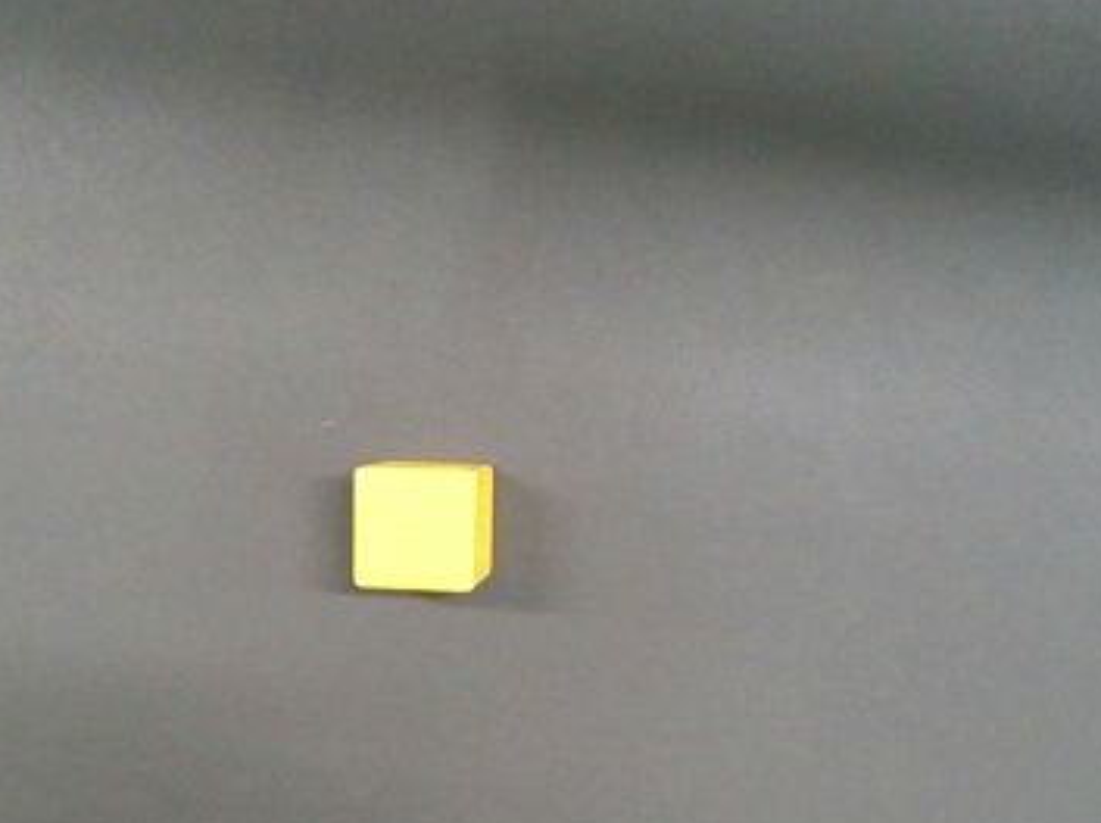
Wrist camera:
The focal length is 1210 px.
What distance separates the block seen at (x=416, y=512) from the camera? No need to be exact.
49 cm.

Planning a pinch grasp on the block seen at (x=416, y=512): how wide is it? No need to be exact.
6 cm.

